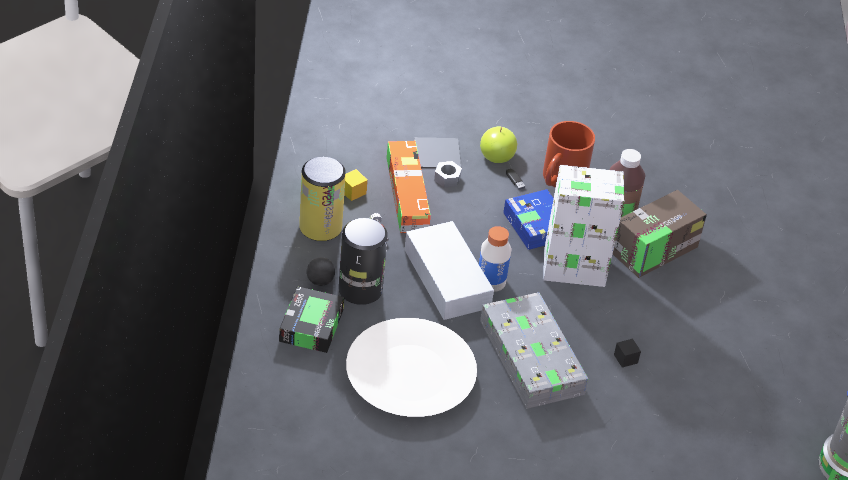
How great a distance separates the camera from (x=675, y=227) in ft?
8.353

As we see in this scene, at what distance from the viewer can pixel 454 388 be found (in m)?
2.360

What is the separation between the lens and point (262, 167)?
401.4cm

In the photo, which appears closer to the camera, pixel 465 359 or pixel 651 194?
pixel 465 359

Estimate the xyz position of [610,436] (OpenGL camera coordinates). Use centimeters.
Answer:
(26.1, -27.5, -233.5)

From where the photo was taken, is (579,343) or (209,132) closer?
(579,343)

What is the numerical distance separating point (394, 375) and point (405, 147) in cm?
45.8

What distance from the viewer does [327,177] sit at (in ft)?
8.168

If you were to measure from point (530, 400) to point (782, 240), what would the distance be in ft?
1.856

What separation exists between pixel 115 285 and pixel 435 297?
0.471 metres

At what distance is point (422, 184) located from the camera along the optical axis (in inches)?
103.26

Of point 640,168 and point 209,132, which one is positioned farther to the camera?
point 209,132

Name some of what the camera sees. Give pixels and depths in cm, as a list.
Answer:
- box [658,233]: 253.3 cm
- tile [437,151]: 273.3 cm

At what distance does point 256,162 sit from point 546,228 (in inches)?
61.77

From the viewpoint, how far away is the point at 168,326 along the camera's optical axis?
2.892 m

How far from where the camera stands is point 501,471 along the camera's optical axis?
227.5cm

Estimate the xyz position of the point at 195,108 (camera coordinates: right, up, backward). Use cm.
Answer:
(-39.9, 23.0, -291.4)

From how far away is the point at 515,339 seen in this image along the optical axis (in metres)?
2.402
